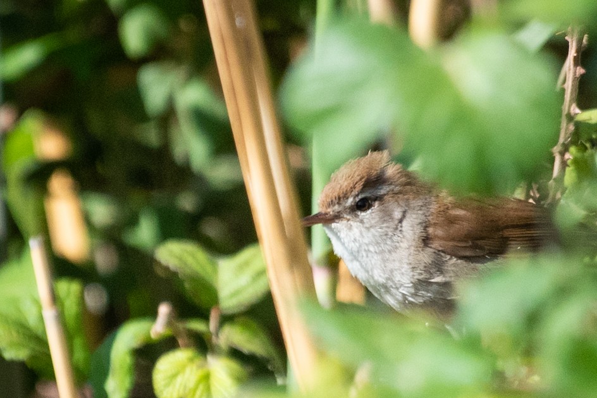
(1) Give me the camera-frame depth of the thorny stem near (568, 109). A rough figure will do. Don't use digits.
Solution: Thirty-six centimetres
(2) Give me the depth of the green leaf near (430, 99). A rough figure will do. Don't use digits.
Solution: Twenty-six centimetres
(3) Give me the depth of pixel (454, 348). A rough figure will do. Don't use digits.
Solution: Twenty-six centimetres
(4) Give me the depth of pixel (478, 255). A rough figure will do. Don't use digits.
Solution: Fifty-three centimetres
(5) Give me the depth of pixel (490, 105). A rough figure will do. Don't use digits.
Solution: Twenty-six centimetres
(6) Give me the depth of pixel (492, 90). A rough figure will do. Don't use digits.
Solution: Twenty-seven centimetres
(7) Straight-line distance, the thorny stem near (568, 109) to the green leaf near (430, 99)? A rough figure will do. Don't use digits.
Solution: Eleven centimetres
